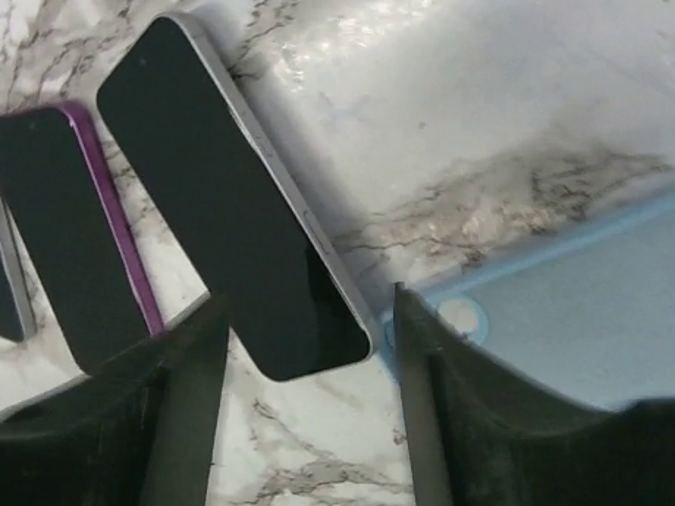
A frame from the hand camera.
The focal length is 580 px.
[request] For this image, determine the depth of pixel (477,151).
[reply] 18.8cm
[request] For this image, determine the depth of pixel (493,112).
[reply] 18.0cm
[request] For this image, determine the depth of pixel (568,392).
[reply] 21.0cm
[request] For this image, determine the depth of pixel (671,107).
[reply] 15.9cm
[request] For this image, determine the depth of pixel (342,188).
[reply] 21.4cm
